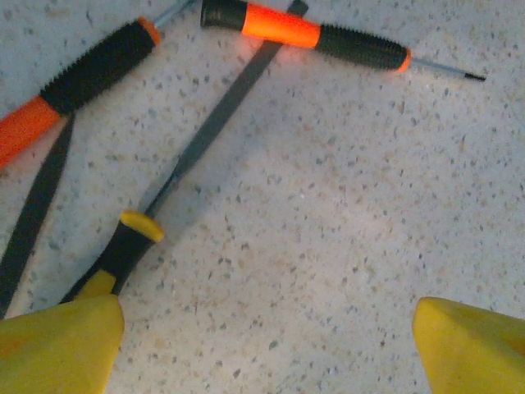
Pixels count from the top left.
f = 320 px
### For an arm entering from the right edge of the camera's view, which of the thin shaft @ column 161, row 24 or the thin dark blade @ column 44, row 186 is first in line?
The thin shaft.

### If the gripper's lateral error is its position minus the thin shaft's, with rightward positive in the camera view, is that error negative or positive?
Positive.

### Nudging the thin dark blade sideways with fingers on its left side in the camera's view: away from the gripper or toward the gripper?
Toward the gripper.

